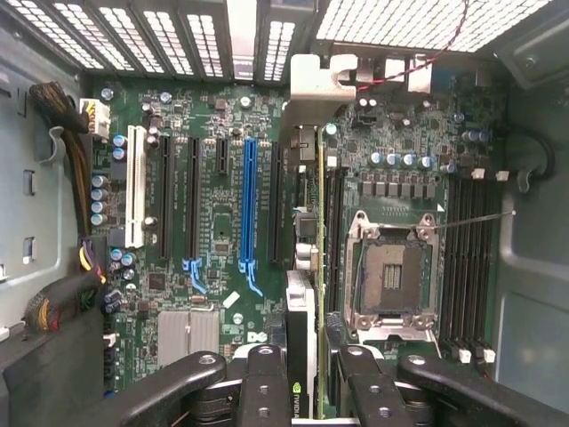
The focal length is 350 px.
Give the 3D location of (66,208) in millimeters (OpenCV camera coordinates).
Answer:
(-148, -6, 237)

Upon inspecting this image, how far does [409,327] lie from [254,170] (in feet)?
0.57

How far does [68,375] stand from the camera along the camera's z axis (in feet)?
0.64

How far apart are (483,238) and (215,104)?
23.8cm

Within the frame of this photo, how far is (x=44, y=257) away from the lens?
0.703 ft

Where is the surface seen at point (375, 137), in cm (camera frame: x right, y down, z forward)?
(7.2, -6.3, 27.5)

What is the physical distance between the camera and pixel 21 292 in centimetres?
19.2

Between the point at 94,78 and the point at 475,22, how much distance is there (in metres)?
0.26

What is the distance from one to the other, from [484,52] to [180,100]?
21.8 cm

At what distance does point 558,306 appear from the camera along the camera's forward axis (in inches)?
9.24

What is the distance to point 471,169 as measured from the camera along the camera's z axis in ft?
0.88

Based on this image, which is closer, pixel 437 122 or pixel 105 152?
pixel 105 152

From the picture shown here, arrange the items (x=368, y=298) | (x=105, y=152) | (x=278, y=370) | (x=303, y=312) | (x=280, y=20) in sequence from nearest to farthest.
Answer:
(x=278, y=370)
(x=303, y=312)
(x=280, y=20)
(x=105, y=152)
(x=368, y=298)

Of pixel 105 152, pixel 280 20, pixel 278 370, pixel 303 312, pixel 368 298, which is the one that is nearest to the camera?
pixel 278 370

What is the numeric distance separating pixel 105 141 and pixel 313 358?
21.5 cm

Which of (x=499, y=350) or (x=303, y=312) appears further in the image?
(x=499, y=350)

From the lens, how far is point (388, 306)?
0.28m

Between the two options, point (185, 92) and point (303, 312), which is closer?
point (303, 312)

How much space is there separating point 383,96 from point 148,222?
202mm

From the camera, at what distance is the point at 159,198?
259 millimetres

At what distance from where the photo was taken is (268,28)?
0.578ft

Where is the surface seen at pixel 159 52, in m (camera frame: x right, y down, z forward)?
(-0.075, -0.100, 0.211)

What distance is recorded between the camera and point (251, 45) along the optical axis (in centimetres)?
20.2
